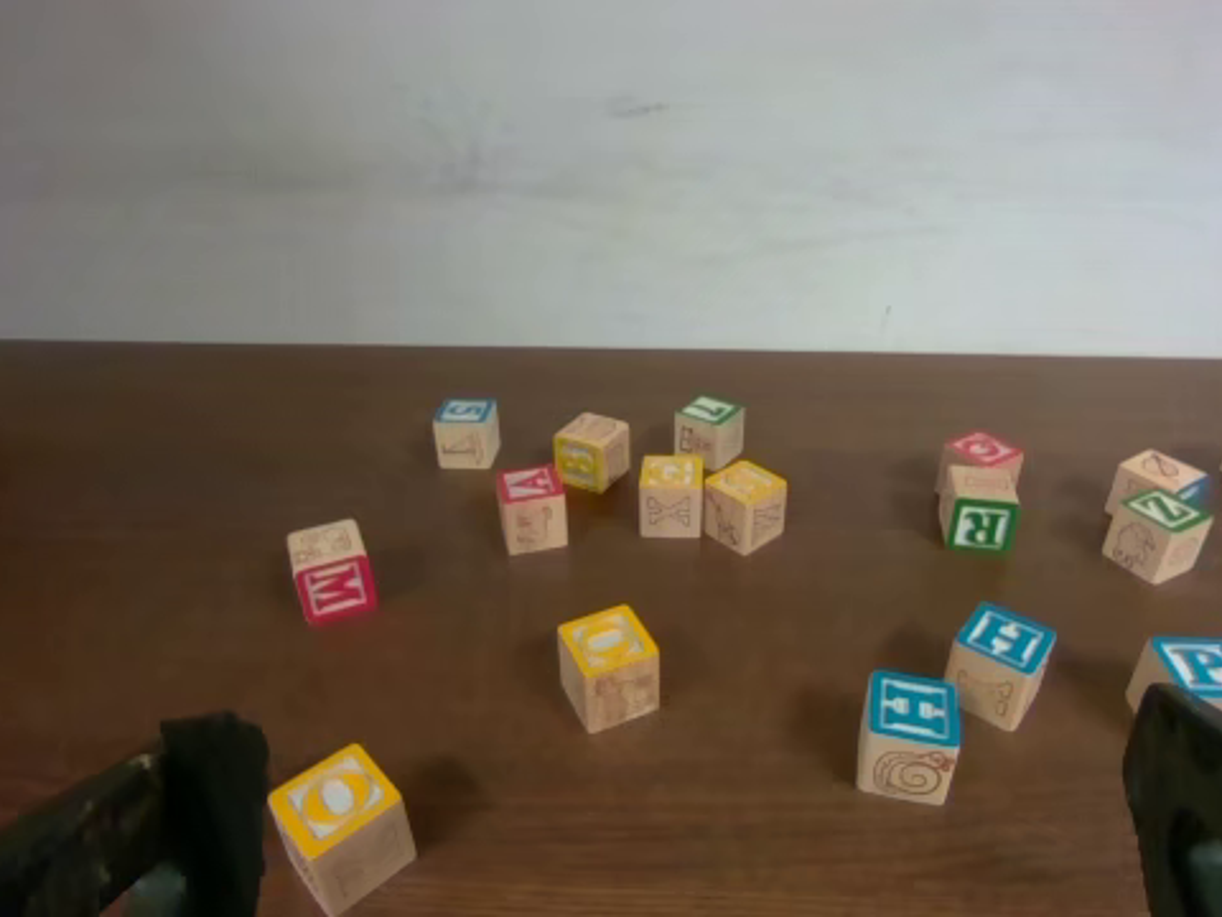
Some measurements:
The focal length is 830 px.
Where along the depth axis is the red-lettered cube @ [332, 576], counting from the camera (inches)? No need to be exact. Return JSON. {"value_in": 14}
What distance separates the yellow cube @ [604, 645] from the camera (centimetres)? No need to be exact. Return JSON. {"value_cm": 31}
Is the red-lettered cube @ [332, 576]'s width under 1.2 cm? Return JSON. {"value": false}
